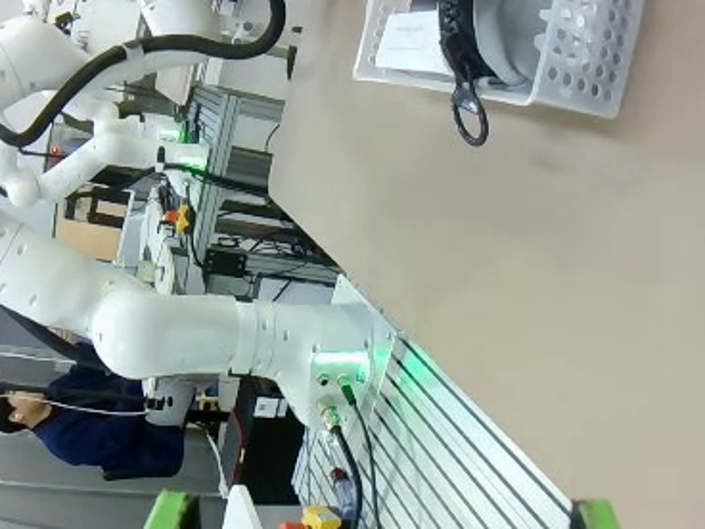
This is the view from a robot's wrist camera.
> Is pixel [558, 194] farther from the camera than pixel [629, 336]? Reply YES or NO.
YES
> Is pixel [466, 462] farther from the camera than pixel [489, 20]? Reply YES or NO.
YES
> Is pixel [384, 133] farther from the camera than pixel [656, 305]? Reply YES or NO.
YES
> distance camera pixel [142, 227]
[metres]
3.021
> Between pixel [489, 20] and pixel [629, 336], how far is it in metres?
0.209
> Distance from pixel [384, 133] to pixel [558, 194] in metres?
0.301
